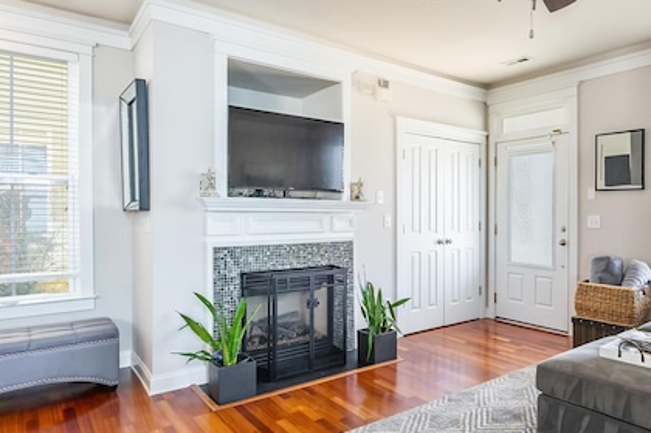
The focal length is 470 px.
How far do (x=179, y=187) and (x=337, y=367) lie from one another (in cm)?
180

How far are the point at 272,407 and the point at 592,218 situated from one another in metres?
3.33

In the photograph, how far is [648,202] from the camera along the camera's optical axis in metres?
3.78

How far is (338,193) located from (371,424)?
206 centimetres

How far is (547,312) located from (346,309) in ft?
7.16

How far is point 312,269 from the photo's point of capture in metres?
3.85

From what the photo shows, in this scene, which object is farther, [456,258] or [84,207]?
[456,258]

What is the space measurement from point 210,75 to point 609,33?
316 centimetres

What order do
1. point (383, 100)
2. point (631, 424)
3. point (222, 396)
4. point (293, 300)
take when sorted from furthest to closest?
point (383, 100) → point (293, 300) → point (222, 396) → point (631, 424)

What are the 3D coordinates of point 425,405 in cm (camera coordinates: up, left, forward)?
(-120, -64, 290)

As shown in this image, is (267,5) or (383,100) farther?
(383,100)

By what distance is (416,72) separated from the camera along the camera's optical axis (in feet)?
15.5

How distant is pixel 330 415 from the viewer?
2877mm

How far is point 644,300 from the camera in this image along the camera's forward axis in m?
3.57

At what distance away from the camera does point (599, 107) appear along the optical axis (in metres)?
4.19

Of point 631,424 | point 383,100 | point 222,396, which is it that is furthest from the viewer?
point 383,100

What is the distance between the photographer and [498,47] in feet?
13.2

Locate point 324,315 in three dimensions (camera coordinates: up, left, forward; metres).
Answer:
(-0.83, -0.01, 3.96)

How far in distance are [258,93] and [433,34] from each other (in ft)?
5.62

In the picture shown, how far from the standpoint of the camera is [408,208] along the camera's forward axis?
4680mm

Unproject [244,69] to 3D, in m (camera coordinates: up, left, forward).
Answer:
(1.20, 0.64, 4.06)

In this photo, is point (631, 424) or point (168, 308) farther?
point (168, 308)

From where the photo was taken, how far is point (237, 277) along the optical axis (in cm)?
363
